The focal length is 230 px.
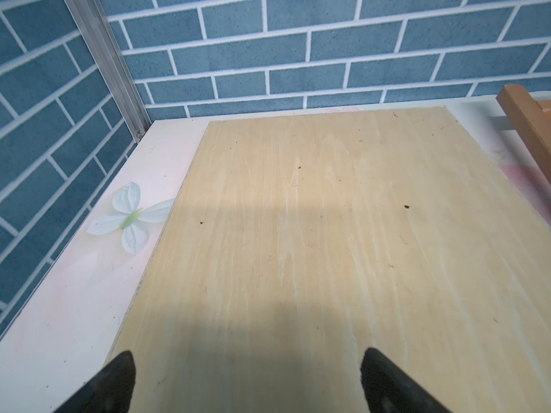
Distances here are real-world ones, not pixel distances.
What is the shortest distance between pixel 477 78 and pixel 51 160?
0.61 m

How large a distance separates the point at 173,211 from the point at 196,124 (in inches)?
7.75

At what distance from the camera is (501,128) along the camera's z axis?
0.32 metres

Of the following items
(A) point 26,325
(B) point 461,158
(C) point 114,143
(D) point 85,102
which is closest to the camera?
(A) point 26,325

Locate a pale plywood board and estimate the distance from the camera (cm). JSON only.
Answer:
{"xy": [318, 232], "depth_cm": 20.2}

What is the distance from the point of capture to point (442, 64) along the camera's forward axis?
0.38m

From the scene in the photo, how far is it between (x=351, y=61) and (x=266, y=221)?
0.30 m

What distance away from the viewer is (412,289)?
0.17 m

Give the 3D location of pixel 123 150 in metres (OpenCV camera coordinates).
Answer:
(-0.280, -0.095, 0.399)

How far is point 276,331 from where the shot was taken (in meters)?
0.15

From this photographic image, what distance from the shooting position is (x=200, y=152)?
0.956 ft

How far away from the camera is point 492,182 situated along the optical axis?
23.6 centimetres

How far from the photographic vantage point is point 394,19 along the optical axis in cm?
34.6

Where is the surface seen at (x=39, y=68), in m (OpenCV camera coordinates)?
(-0.291, -0.160, 0.262)

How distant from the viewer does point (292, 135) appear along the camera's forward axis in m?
0.30

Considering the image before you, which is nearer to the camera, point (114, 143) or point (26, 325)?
point (26, 325)

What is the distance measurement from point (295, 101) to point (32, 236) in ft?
1.38

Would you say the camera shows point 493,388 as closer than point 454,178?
Yes
